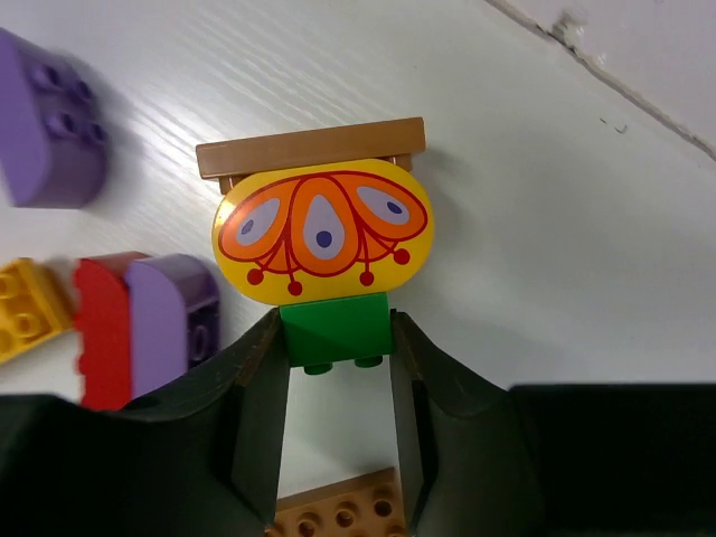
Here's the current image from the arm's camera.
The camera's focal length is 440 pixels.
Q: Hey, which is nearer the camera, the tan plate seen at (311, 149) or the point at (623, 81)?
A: The tan plate seen at (311, 149).
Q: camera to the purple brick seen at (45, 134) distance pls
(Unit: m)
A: ~0.143m.
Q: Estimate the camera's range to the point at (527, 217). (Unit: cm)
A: ~16.7cm.
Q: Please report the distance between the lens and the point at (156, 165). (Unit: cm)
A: ~17.3cm.
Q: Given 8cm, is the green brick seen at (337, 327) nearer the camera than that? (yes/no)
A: No.
